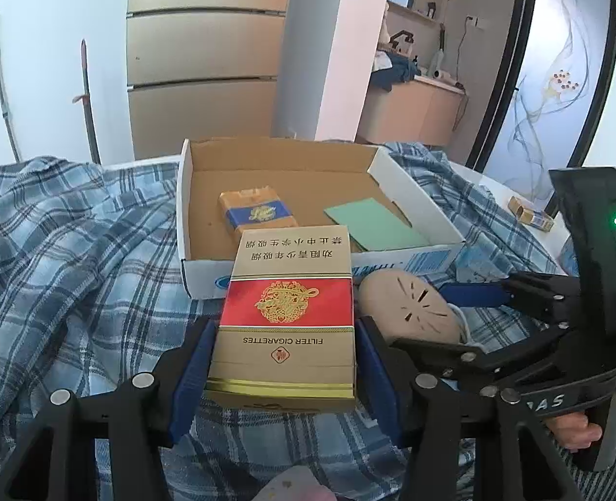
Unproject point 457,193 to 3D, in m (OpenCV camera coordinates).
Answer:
(0.199, -0.074, 0.357)

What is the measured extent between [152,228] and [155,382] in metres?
0.206

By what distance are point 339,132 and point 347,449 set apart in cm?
138.6

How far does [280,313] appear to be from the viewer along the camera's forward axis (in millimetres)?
119

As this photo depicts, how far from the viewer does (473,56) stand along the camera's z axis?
4.906 ft

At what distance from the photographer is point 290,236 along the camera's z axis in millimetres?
149

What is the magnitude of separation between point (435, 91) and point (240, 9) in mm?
1159

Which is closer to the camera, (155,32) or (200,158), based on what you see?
(200,158)

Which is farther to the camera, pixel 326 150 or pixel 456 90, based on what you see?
pixel 456 90

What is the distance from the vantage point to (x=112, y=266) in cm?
19.9

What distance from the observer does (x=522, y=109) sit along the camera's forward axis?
1.414 metres

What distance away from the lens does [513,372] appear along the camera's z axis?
0.106 m

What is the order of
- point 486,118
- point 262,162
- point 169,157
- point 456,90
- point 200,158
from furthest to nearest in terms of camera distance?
point 486,118 → point 456,90 → point 169,157 → point 262,162 → point 200,158

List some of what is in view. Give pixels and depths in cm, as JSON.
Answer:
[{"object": "green card", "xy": [375, 225], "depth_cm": 30.0}, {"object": "plaid blanket", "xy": [41, 286], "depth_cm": 14.4}, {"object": "cardboard tray", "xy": [207, 266], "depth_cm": 17.6}, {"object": "red-and-gold cigarette carton", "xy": [285, 315], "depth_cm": 11.8}, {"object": "orange-and-blue cigarette pack", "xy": [258, 213], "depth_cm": 25.3}]

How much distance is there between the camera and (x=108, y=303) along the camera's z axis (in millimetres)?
175

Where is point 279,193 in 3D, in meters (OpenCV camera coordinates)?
(-0.030, -0.061, 0.316)

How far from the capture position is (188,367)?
0.271 ft

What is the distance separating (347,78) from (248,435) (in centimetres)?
134.3
